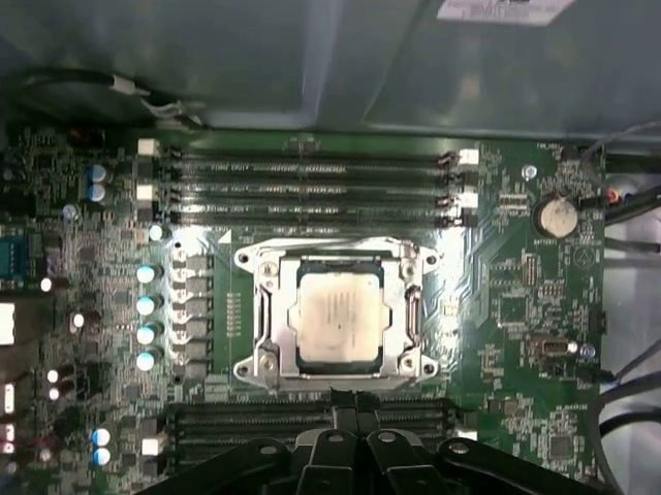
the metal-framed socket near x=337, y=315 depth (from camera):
20cm
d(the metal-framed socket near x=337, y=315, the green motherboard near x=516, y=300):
10cm
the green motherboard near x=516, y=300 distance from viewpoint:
22cm
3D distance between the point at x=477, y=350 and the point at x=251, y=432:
12cm
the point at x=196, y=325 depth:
20cm
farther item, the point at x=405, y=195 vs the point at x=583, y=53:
the point at x=405, y=195
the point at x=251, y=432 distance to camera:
20cm
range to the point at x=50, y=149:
20cm
